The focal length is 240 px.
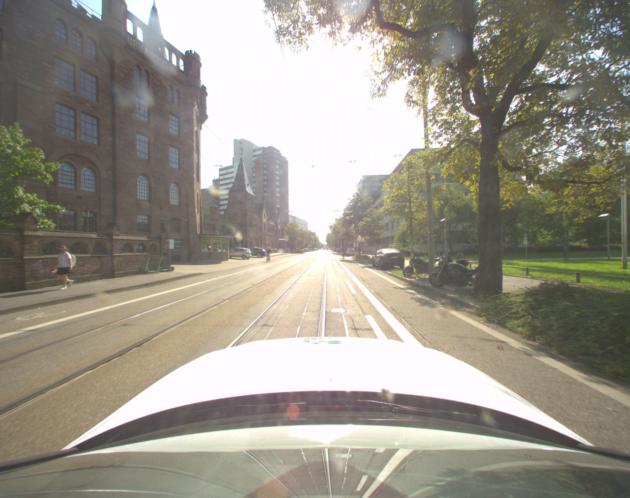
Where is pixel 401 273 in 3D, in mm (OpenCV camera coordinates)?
(4581, 1410, 13198)

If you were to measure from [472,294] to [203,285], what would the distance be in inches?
402

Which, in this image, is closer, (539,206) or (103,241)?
(103,241)

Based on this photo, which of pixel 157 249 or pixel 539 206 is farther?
pixel 539 206

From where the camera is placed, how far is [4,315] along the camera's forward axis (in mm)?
5953

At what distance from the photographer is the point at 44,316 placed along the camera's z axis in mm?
5670

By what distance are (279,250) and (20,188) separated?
61940mm

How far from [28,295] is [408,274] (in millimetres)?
15226

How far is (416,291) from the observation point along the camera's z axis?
8.55 metres

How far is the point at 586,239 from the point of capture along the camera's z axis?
32395mm

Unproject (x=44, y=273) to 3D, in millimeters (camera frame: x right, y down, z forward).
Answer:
(-10783, 987, 9232)

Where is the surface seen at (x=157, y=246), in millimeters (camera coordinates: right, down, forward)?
(-10673, -43, 15571)

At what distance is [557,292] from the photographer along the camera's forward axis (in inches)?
180

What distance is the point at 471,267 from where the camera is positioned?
27.0 ft

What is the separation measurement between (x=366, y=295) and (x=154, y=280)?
1085 cm

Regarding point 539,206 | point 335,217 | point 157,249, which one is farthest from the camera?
point 335,217

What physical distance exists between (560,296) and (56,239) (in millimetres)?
16402

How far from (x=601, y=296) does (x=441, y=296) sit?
4.11 m

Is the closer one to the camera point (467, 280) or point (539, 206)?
point (467, 280)

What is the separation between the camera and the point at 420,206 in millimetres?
13238

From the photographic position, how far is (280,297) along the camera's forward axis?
7.54m

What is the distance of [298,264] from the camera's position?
23630 mm

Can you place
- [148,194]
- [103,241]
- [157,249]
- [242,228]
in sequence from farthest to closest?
[242,228] > [148,194] > [157,249] > [103,241]
